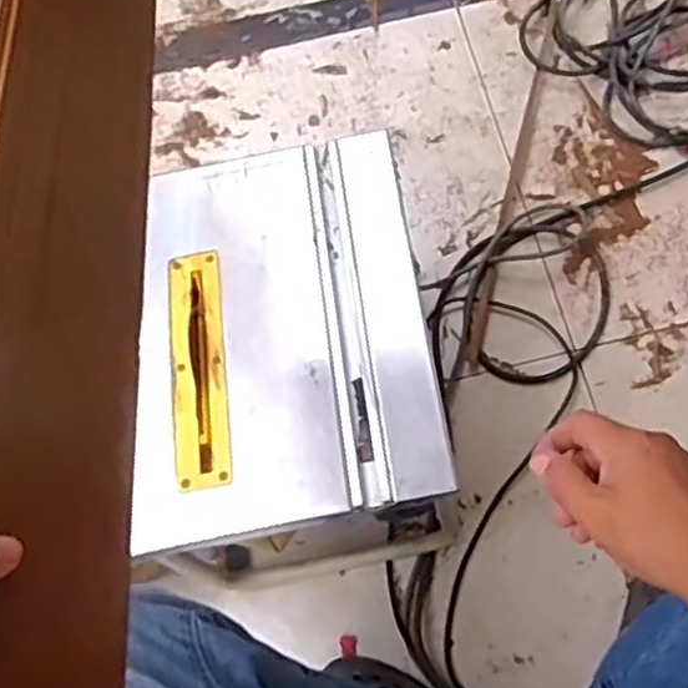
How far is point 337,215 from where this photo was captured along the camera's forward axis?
827 millimetres

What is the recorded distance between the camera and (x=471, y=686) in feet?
2.902

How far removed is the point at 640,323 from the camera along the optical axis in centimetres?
100.8

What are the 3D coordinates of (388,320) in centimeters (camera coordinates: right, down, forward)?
(4.3, -2.3, 77.5)

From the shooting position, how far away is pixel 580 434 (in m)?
0.491

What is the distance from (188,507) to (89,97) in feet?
1.128

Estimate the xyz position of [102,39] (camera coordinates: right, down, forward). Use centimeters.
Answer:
(-16.7, -21.4, 58.7)

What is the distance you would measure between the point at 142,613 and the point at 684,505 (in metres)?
0.359

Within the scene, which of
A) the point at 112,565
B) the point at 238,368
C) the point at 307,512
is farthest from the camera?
the point at 238,368

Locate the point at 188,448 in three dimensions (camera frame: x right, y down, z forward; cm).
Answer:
(-13.5, 9.1, 75.7)

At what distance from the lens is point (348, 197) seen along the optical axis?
83.5 cm

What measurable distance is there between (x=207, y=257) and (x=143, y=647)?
1.297 feet

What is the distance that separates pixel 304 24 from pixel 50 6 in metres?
0.806

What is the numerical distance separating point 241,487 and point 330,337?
159 millimetres

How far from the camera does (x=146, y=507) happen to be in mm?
726

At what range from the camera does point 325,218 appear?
0.828 meters

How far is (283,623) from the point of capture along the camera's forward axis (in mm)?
935

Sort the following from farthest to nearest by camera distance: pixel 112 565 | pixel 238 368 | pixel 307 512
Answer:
pixel 238 368 → pixel 307 512 → pixel 112 565

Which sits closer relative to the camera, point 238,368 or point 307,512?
point 307,512

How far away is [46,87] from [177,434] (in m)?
0.342

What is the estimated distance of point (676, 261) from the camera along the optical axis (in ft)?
3.405
